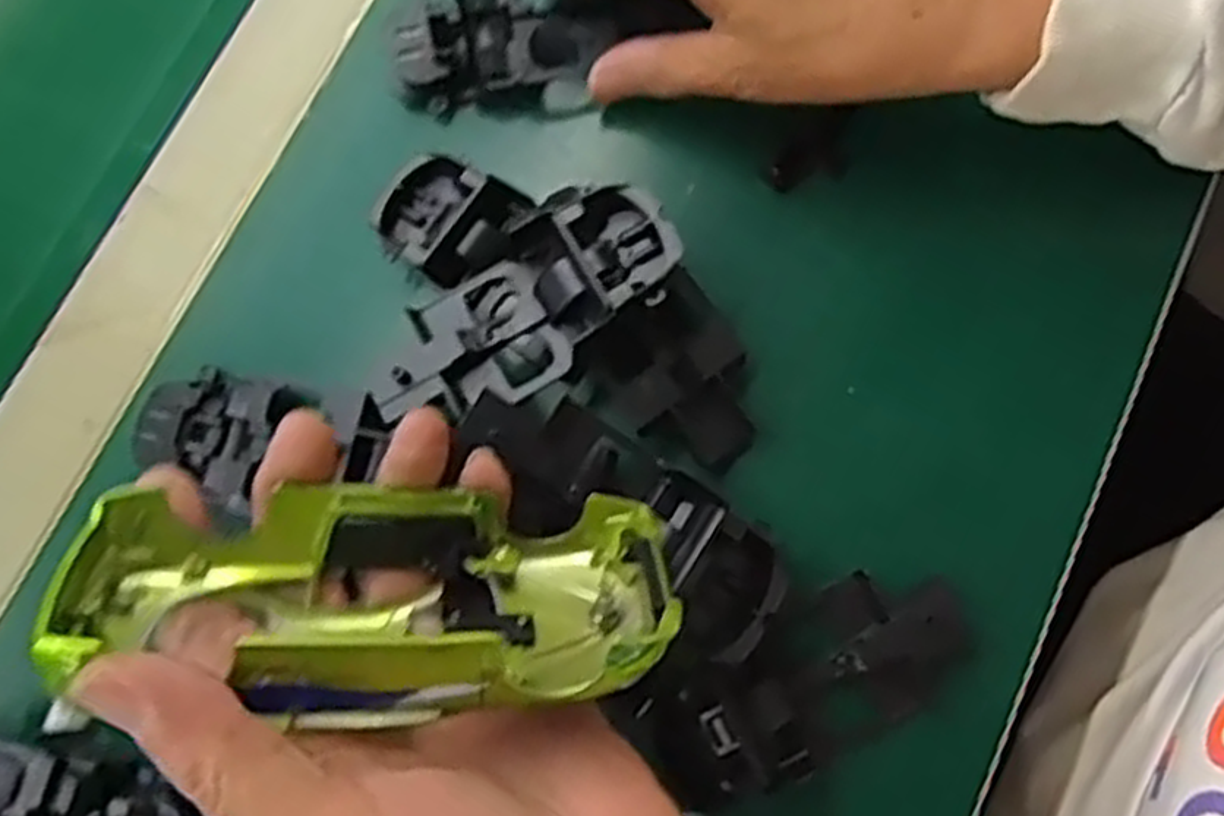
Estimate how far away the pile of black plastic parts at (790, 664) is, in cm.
32.4
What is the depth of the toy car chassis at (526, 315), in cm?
33.5
